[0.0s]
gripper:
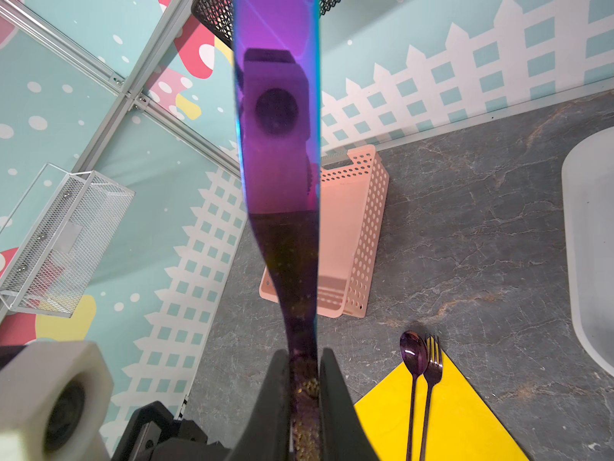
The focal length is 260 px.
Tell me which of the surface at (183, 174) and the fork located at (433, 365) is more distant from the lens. The surface at (183, 174).
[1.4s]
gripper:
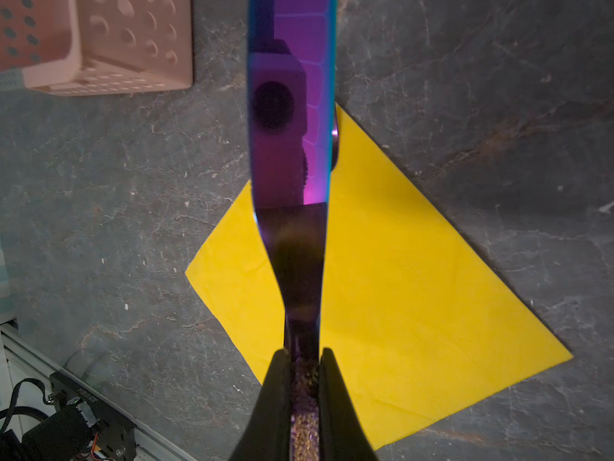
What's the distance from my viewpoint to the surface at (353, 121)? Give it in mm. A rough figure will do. 158mm.
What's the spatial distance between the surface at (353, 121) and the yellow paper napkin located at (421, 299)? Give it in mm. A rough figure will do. 111mm.
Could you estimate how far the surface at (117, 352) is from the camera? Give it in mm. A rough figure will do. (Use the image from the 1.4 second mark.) 335mm.
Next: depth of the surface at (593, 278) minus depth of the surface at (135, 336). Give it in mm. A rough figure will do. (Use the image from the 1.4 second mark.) -182mm.
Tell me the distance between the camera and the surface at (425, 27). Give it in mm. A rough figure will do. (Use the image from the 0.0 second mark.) 371mm.
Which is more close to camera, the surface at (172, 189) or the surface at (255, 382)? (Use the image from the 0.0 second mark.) The surface at (255, 382).
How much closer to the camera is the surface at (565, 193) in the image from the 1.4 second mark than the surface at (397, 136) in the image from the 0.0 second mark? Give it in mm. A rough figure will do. 450mm.
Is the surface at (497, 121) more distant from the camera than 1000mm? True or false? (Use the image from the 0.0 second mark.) False.
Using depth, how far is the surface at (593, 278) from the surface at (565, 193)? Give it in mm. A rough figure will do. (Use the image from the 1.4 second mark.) 42mm.
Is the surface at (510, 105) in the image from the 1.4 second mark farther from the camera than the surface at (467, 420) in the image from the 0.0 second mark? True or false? False.
